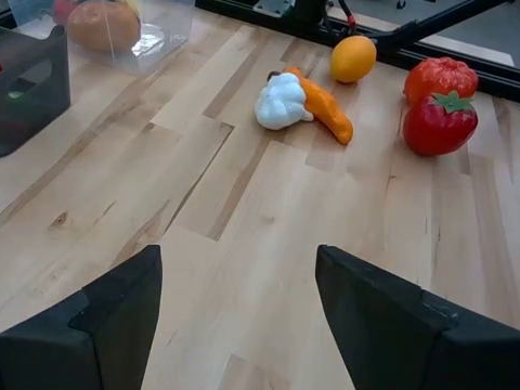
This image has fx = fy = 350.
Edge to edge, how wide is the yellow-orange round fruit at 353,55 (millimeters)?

I'd estimate 58 mm.

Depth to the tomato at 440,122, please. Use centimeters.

36.6 cm or so.

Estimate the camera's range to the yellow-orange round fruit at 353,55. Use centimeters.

The depth is 46.2 cm.

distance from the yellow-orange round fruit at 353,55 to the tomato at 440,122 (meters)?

Looks like 0.154 m.

